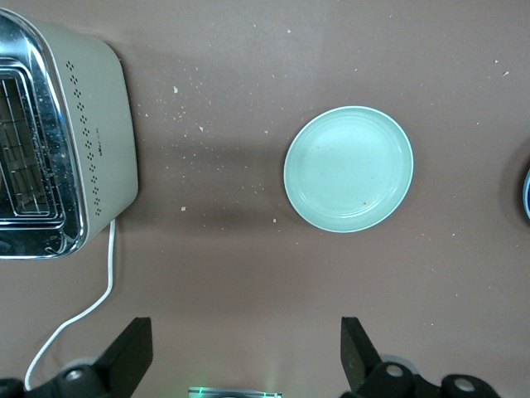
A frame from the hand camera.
To tow the toaster further from the centre of the photo, which side of it should the rope be tied to, left or right? left
If this photo were flipped top-to-bottom, on which side would the toaster appear, left or right? left
